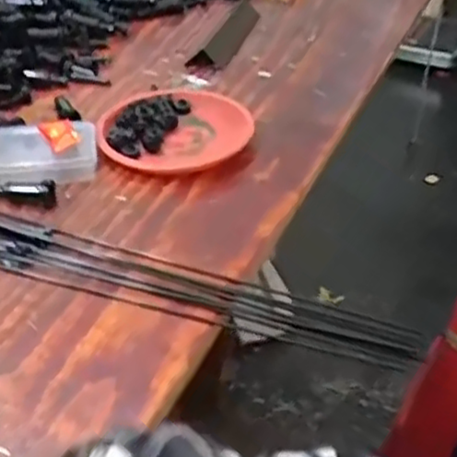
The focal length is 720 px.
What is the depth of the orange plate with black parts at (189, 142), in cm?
74.5
